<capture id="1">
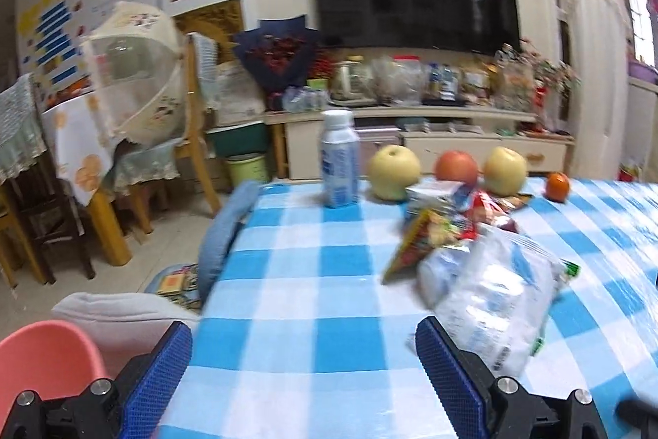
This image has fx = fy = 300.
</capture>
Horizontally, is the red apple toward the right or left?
right
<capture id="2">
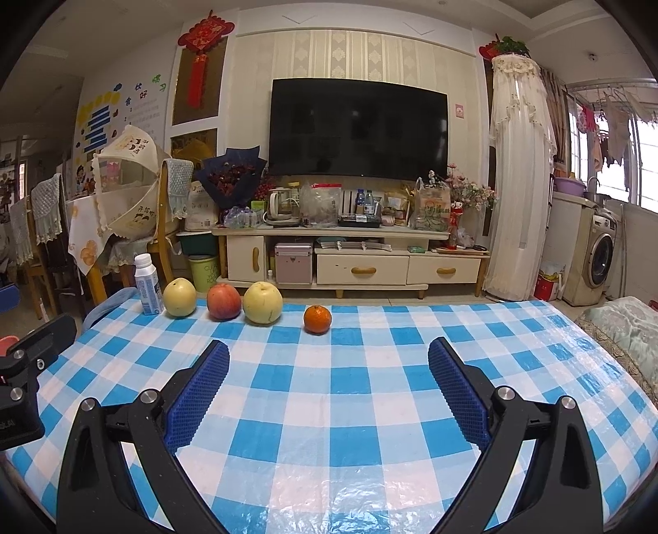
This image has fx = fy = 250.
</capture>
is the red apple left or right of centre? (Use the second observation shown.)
left
